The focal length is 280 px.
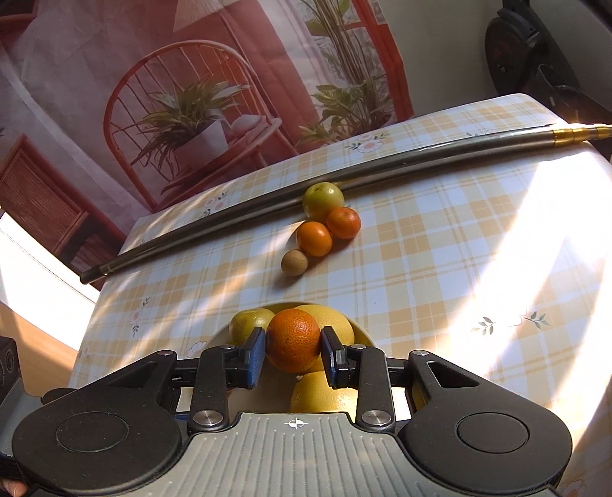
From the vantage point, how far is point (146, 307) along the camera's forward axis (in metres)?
0.405

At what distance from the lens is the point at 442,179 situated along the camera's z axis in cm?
28.7

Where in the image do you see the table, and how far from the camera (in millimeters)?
[440, 268], 233 millimeters

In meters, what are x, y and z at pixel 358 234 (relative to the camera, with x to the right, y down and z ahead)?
(0.071, -0.034, 0.300)

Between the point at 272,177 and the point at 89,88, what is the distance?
50.8 centimetres

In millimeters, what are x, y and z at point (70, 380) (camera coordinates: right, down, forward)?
(-433, 221, 399)

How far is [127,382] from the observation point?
2.70 inches

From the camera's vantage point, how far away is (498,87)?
0.804 m

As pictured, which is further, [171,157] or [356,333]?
[171,157]

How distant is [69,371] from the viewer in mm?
896

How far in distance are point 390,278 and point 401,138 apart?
0.793ft

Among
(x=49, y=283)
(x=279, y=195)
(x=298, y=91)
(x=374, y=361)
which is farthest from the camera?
(x=49, y=283)

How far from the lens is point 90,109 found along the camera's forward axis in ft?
1.522

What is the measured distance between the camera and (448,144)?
27.8 centimetres

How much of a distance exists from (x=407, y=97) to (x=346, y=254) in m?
0.873

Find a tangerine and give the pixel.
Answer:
[293, 339]

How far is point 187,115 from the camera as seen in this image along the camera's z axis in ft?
1.952

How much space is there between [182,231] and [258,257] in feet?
0.534

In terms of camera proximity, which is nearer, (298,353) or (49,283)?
(298,353)
